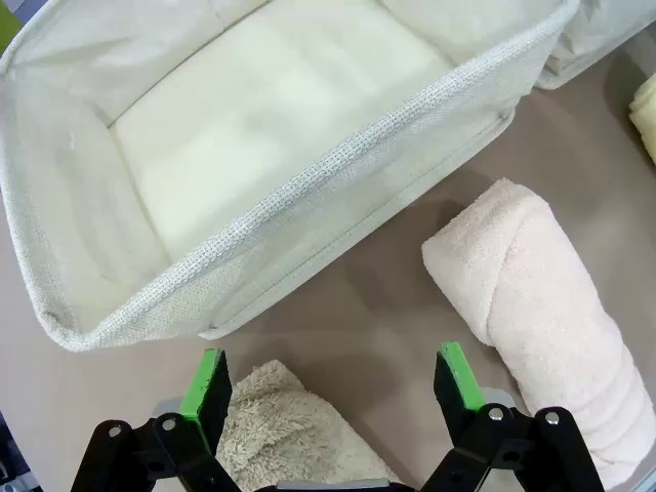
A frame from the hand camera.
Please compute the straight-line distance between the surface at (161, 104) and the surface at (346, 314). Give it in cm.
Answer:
Roughly 22.0 centimeters
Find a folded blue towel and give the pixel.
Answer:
No folded blue towel in view
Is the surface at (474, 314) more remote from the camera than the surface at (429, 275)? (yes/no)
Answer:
No
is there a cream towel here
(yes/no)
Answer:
Yes
